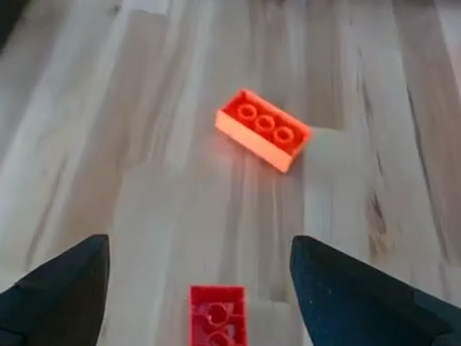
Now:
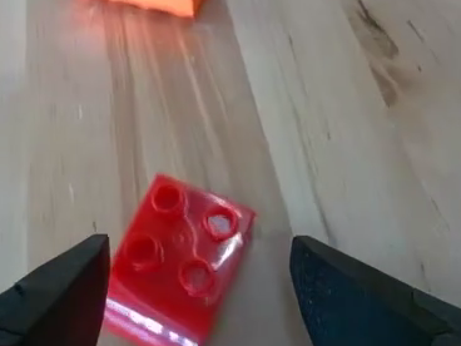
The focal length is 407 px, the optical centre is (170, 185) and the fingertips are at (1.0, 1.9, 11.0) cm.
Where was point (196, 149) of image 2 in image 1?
[266, 253]
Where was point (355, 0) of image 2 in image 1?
[373, 194]
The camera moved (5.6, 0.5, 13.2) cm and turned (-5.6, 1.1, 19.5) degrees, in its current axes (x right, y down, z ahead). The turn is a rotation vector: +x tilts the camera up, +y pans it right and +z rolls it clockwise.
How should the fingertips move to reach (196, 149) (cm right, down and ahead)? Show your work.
Same point in image 1: (266, 253)
Lens distortion: small
Corrected for the turn = (266, 253) rotated by (5.6, -1.1, -19.5) degrees = (268, 179)
Disparity in x = 268 − 196 = 72 px
Pixels from centre = 268 − 170 = 98 px
Depth = (focal length × move right − pixels from centre × move ahead) ÷ disparity = (407 × 5.6 − 98 × 13.2) ÷ 72 = (2279.2 − 1293.6) ÷ 72 = 985.6 ÷ 72 = 13.7 cm
Right of the camera = (x − centre x) × depth ÷ focal length = (196 − 170) × 13.7 ÷ 407 = 0.9 cm
Down from the camera = (y − centre y) × depth ÷ focal length = (149 − 185) × 13.7 ÷ 407 = -1.2 cm
Offset = (right, down, depth) − fingertips = (0.9, -1.2, 13.7) − (1.0, 1.9, 11.0) = (-0.1, -3.1, 2.7) cm
Would closing now pinch that exact spot? no
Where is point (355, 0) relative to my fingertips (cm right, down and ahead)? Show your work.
Same point in image 1: (373, 194)
Lens distortion: small
Corrected for the turn = (373, 194) rotated by (5.6, -1.1, -19.5) degrees = (350, 88)
Disparity in y = 88 − 0 = 88 px
Pixels from centre = 88 − 185 = -97 px
Depth = (focal length × move down − pixels from centre × move ahead) ÷ disparity = (407 × 0.5 − (-97) × 13.2) ÷ 88 = (203.5 − (-1280.4)) ÷ 88 = 1483.9 ÷ 88 = 16.9 cm
Right of the camera = (x − centre x) × depth ÷ focal length = (355 − 170) × 16.9 ÷ 407 = 7.7 cm
Down from the camera = (y − centre y) × depth ÷ focal length = (0 − 185) × 16.9 ÷ 407 = -7.7 cm
Offset = (right, down, depth) − fingertips = (7.7, -7.7, 16.9) − (1.0, 1.9, 11.0) = (6.7, -9.6, 5.9) cm
Would closing now pinch that exact spot? no
